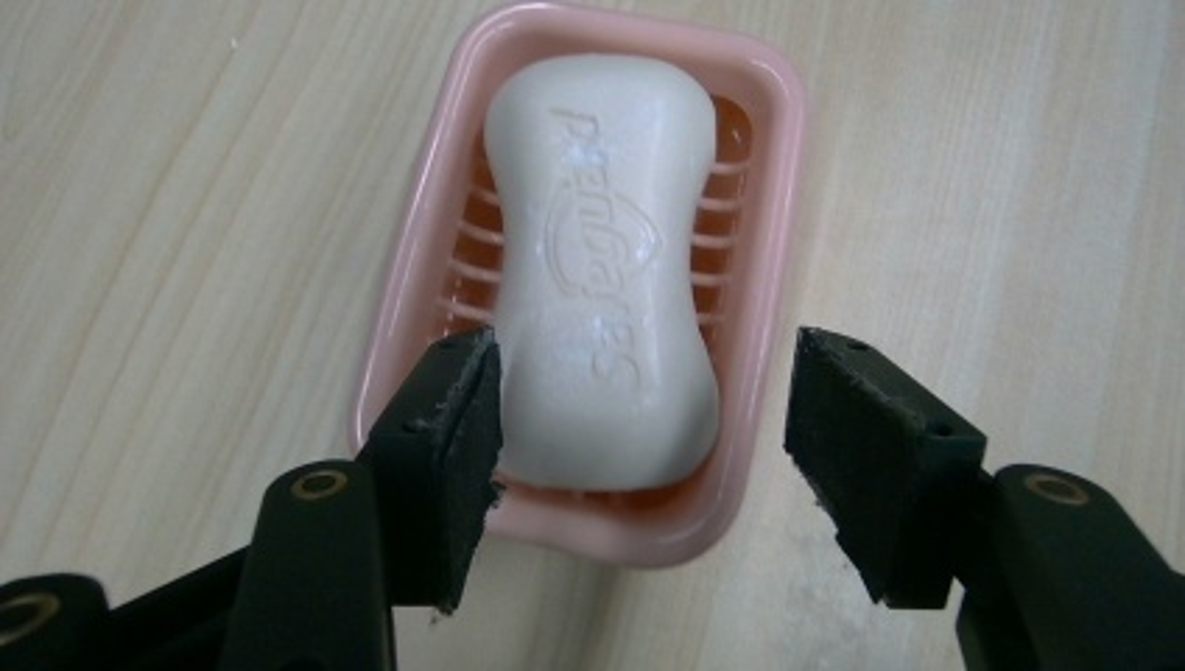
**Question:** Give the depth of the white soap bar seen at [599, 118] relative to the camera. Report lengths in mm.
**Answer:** The depth is 120 mm.

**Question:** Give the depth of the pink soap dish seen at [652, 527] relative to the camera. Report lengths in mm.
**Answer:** The depth is 124 mm.

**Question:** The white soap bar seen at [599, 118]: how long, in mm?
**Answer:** I'd say 87 mm.

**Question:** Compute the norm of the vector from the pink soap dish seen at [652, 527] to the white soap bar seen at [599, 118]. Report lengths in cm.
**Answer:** Somewhere around 8.3 cm.

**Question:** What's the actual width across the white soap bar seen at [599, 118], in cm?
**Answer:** Best guess: 3.7 cm.

